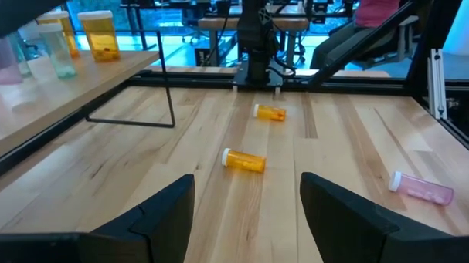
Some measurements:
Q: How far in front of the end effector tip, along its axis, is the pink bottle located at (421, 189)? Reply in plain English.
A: Around 7.0 inches to go.
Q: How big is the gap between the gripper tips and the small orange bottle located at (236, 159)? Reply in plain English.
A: Looks like 10.5 inches.
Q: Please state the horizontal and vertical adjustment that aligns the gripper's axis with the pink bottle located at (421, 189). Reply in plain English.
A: Shift 9.4 inches to the right and 4.3 inches down.
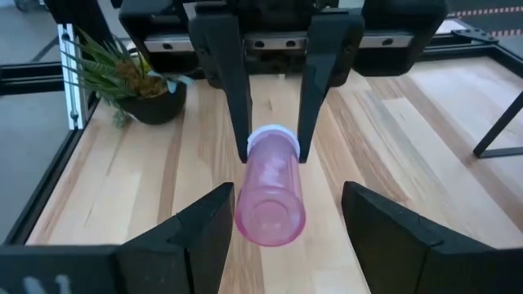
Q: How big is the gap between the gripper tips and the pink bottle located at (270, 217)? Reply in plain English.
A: Looks like 0.9 inches.
